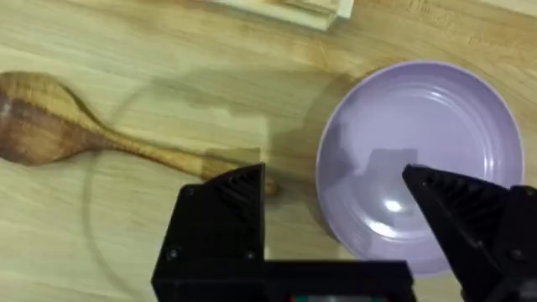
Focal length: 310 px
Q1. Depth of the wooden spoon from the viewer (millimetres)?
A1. It's 243 millimetres away.

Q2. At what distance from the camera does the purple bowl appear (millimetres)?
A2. 267 millimetres or so.

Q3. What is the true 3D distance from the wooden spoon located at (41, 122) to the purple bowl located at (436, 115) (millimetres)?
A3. Close to 329 millimetres.

